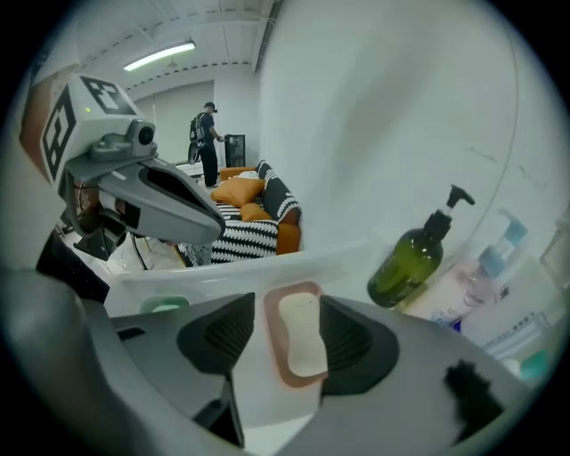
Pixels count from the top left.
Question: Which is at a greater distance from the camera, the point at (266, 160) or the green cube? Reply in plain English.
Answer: I don't see a green cube.

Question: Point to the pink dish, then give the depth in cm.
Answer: (276, 351), 11.8 cm

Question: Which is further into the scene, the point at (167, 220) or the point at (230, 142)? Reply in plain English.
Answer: Seen from the camera, of the point at (167, 220) and the point at (230, 142) the further one is the point at (230, 142).

